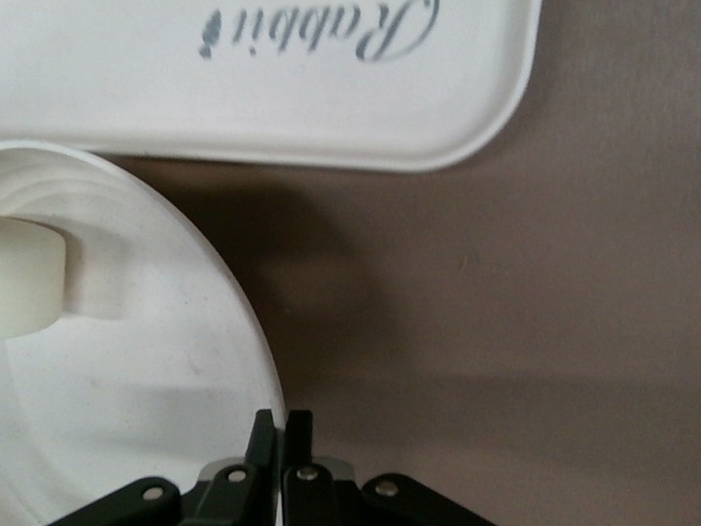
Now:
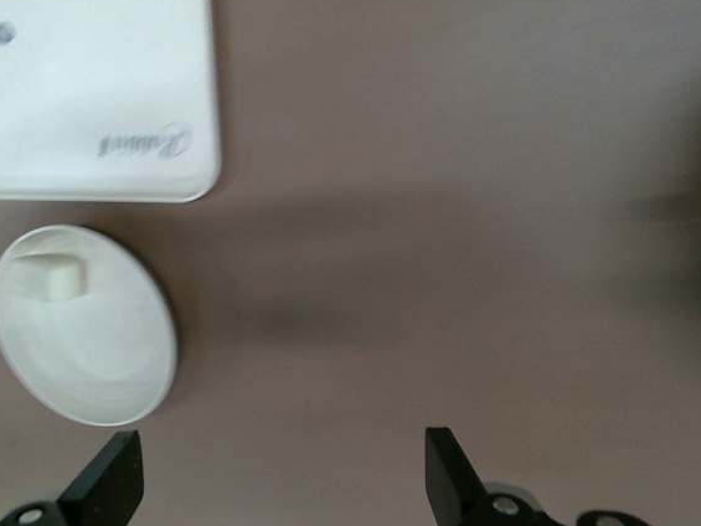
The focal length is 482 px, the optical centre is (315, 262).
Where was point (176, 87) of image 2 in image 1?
out of view
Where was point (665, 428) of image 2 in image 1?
out of view
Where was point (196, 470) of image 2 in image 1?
out of view
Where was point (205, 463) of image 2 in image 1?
out of view
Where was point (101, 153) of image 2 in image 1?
[204, 49]
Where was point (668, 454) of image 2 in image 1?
out of view
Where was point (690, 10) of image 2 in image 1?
out of view
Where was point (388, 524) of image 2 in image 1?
out of view
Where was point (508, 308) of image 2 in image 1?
out of view
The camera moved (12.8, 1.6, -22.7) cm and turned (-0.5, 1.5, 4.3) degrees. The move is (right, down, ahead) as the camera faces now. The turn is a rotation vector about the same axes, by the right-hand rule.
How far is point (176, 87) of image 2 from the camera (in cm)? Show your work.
Same point in image 1: out of view, so can't triangulate
Depth ≈ 36.5 cm
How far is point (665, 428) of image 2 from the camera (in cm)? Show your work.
Same point in image 1: out of view, so can't triangulate
Depth ≈ 34.0 cm
